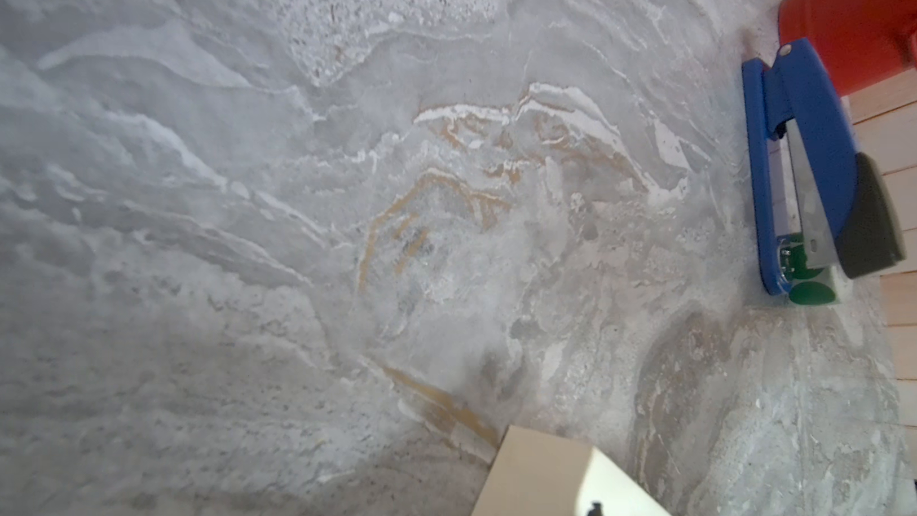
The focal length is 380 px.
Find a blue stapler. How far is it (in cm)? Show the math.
Pixel: (850, 235)
Edges: (766, 65), (835, 267)
Size in pixels = sqrt((835 - 766)^2 + (267 - 65)^2) = 213 px
Real size ≈ 13.5 cm
Distance from the camera = focal length * real size / size in pixels = 380 * 13.5 / 213 = 24.1 cm
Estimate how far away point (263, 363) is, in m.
0.09
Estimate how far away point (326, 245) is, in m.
0.10
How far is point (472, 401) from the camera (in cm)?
12.5
